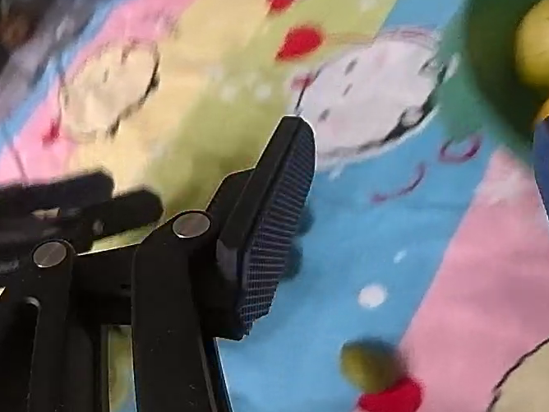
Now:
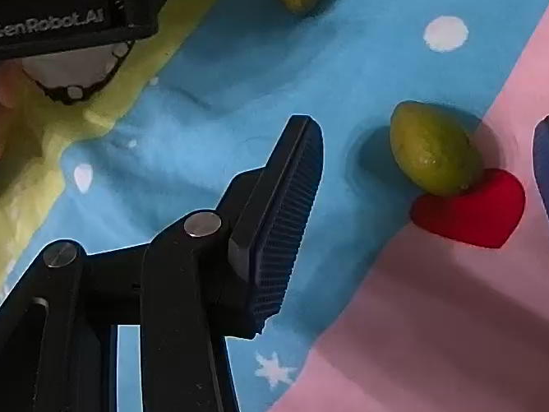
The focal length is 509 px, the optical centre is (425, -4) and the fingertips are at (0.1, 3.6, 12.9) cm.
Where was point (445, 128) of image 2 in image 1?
[369, 358]
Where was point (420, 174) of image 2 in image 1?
[358, 382]
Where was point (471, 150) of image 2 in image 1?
[386, 369]
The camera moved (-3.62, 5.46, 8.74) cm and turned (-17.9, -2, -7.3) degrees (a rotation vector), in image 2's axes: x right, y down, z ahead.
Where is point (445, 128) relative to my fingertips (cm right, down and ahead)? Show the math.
In image 1: (369, 358)
Lens distortion: too large to triangulate
Depth by eye: about 12.1 cm
Right of the camera = (x - centre x) * depth / focal length = (445 - 425) * 12.1 / 509 = 0.5 cm
Down from the camera = (y - centre y) * depth / focal length = (128 - (-4)) * 12.1 / 509 = 3.1 cm
Offset = (right, down, depth) - fingertips = (0.5, 3.1, 12.1) - (0.1, 3.6, 12.9) = (0.4, -0.5, -0.8) cm
Between the fingers? yes
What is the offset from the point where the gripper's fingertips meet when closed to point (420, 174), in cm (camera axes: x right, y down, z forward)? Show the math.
In image 1: (358, 382)
Lens distortion: too large to triangulate
Depth by eye: about 11.6 cm
Right of the camera: about -0.1 cm
Down from the camera: about 4.3 cm
Offset = (right, down, depth) - fingertips = (-0.1, 4.3, 11.6) - (0.1, 3.6, 12.9) = (-0.2, 0.7, -1.3) cm
Between the fingers? yes
